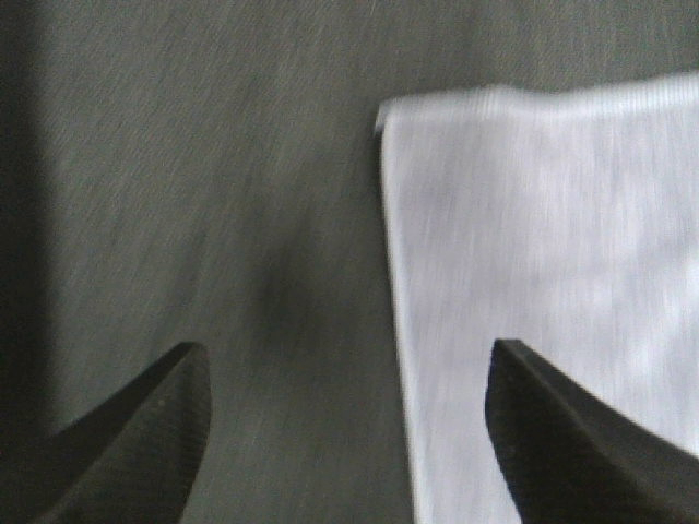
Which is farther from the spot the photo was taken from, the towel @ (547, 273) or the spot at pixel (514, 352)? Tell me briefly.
The towel @ (547, 273) is the more distant one.

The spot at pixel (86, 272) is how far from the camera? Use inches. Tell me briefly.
Its depth is about 8.0 inches.

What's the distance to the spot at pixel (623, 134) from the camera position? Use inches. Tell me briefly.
About 8.3 inches from the camera.

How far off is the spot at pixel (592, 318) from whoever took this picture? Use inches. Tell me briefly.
Looks like 8.1 inches.

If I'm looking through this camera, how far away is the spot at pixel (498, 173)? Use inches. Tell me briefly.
That's 8.2 inches.

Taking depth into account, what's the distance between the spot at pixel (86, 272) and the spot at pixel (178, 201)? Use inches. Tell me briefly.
~1.7 inches

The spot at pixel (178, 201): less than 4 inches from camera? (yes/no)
No

